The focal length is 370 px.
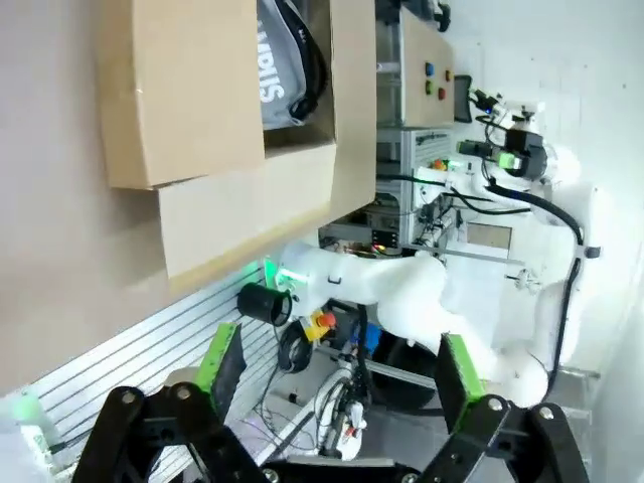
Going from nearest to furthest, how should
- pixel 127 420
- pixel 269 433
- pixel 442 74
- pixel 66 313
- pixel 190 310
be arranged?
pixel 127 420 < pixel 66 313 < pixel 190 310 < pixel 269 433 < pixel 442 74

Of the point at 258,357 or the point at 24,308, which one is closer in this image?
the point at 24,308

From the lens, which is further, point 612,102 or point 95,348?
point 612,102

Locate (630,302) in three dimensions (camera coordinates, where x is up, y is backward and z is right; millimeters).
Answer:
(-497, -2408, 2751)

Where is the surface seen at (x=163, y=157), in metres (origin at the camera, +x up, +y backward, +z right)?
(0.086, -0.322, -0.153)

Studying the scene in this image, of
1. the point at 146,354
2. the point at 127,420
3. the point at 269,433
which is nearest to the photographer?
the point at 127,420

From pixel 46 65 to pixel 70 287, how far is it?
24.8 centimetres

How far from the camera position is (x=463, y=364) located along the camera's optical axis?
113mm

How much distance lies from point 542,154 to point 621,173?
2.578 meters

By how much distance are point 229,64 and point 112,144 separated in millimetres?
158

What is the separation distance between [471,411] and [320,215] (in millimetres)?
699

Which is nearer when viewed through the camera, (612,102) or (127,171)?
(127,171)

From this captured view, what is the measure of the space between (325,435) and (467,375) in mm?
1120

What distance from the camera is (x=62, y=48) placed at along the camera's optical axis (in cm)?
27.9

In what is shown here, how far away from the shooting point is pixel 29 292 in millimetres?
299

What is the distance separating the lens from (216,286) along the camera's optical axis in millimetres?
749

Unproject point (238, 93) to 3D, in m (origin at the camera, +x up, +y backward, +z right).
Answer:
(0.177, -0.389, -0.097)

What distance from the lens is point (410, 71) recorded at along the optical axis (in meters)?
1.550

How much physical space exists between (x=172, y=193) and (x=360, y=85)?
26.27 inches

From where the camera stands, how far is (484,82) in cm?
252.5

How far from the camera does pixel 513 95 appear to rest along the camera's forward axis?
96.25 inches

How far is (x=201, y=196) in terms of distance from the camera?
0.375 meters

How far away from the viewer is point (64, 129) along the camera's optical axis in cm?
30.9
